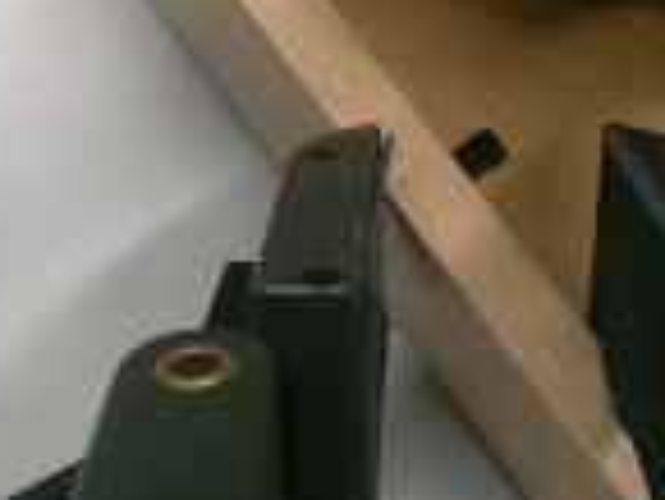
[INFO] point (291, 483) vs point (515, 268) nearer camera: point (291, 483)
[INFO] viewer distance to point (190, 61): 5.5 in
[INFO] point (382, 57) observed depth: 4.3 in
[INFO] nearest to cam (point (48, 350)|point (639, 227)): point (639, 227)
[INFO] depth of point (11, 364): 4.9 in
